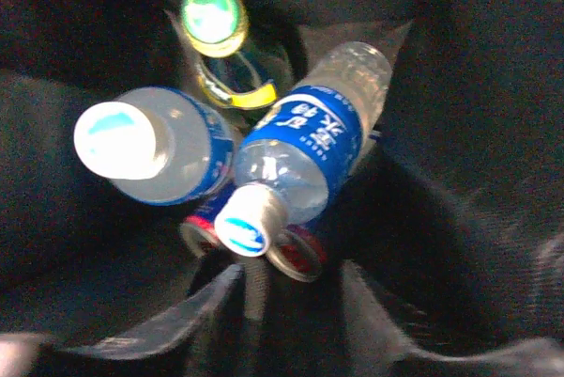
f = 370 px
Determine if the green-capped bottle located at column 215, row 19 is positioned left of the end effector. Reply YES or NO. YES.
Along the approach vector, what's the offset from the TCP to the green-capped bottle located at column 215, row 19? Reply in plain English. Roughly 3.5 inches ahead of the tips.
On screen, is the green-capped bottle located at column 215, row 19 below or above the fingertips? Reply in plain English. In the picture, the green-capped bottle located at column 215, row 19 is above the fingertips.
